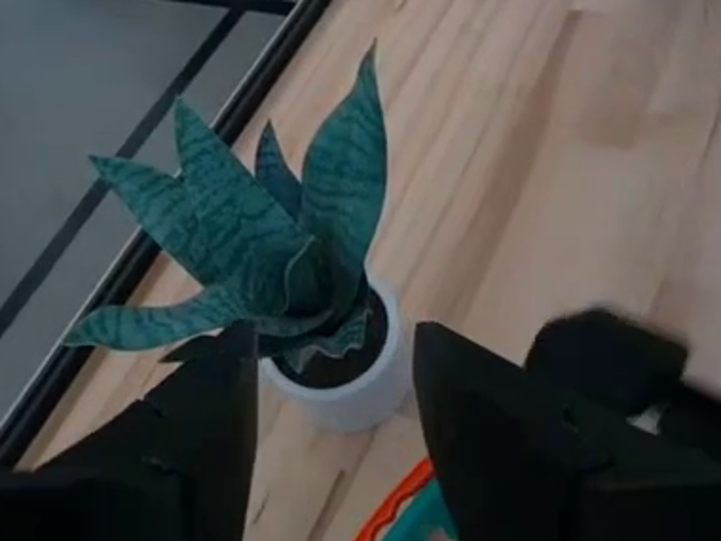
- camera to the surface at (50, 97) distance pls
- 83.5 in
- How far away from the viewer does the surface at (245, 304) sit?
- 12.4 in
- The surface at (420, 162) from the surface at (408, 217), distance?
- 2.3 in
- what is distance of the surface at (408, 217) to the camera
- 20.4 in
- Which is nearer to us in this shot, the surface at (258, 278) or the surface at (101, 196)?
- the surface at (258, 278)
- Please verify whether the lens is less than 10 in from the surface at (630, 198).
- nope
